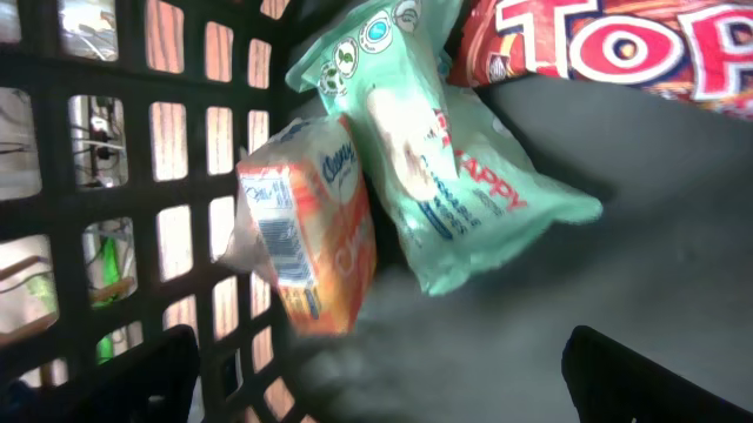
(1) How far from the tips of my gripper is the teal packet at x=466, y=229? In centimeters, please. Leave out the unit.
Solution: 5.5
